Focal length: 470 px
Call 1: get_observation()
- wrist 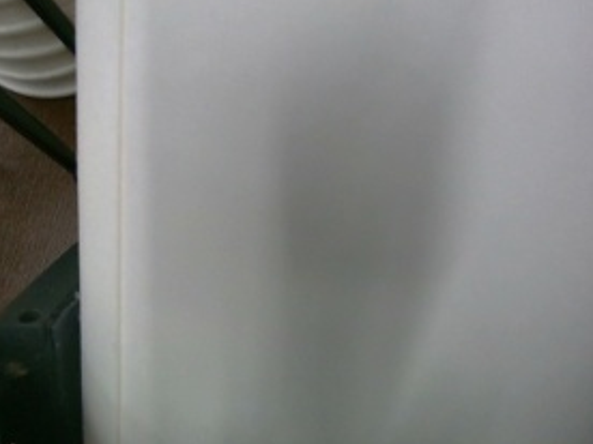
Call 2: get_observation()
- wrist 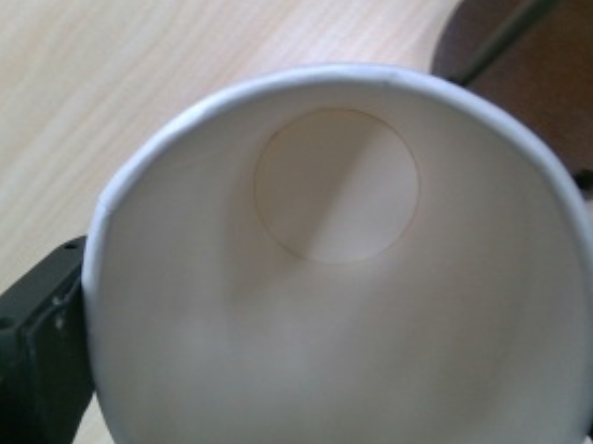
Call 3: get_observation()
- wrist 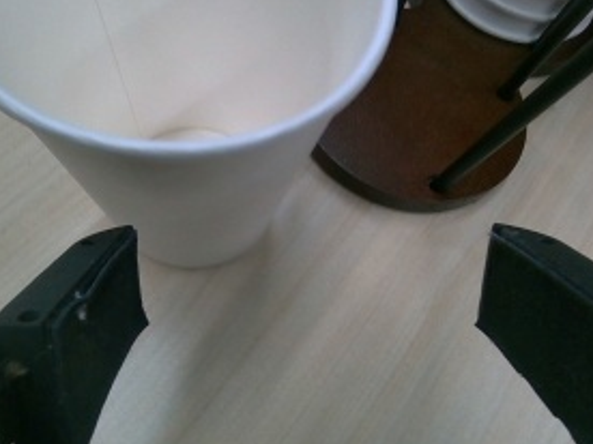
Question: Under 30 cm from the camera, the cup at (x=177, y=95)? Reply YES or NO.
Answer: YES

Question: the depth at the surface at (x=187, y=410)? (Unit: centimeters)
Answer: 15.5

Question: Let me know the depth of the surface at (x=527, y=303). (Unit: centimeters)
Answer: 7.6

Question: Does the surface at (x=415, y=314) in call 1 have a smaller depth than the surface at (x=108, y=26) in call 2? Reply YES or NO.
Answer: YES

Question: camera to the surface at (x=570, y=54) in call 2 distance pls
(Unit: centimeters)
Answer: 20.0

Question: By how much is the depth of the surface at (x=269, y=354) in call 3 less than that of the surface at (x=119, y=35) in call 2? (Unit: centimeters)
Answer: 5.0

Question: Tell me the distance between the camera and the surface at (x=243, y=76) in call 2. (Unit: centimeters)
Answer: 21.5

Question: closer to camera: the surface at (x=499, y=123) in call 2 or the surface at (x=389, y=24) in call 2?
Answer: surface at (x=499, y=123) in call 2

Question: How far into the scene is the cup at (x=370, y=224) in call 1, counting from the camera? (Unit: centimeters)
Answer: 5.6

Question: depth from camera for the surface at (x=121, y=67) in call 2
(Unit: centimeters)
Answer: 21.6

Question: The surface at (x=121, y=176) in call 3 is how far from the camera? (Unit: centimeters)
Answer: 8.2

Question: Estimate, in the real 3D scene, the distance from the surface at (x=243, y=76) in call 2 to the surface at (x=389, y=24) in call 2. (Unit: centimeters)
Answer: 7.0

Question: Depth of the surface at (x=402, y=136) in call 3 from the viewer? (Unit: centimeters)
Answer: 20.1

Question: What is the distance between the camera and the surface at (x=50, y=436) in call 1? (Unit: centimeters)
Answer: 6.5

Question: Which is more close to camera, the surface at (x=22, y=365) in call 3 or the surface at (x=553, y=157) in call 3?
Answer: surface at (x=22, y=365) in call 3

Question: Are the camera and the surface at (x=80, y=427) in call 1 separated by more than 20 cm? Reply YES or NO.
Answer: NO

